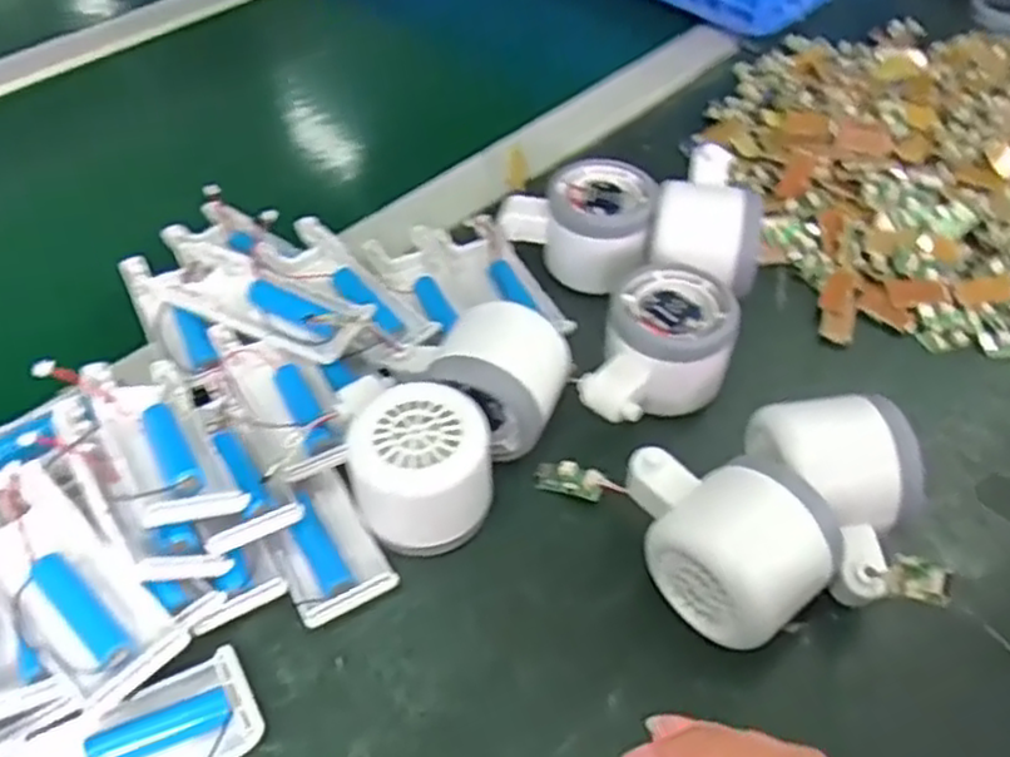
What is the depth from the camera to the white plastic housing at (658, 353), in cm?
40.4
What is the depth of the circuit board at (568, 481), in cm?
38.8
